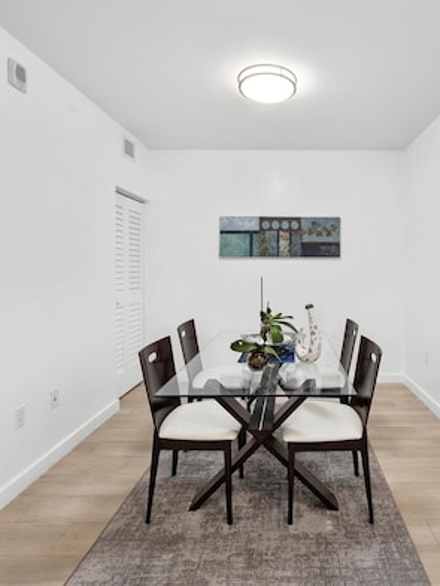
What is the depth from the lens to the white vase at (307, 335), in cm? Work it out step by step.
Opposite edges: (308, 303), (308, 363)
Actual size across the line of sight ≈ 34.8 cm
Size in pixels = 363 - 303 = 60 px
Focal length ≈ 410 px
Depth = focal length · actual size / size in pixels = 410 · 34.8 / 60 = 237.8 cm
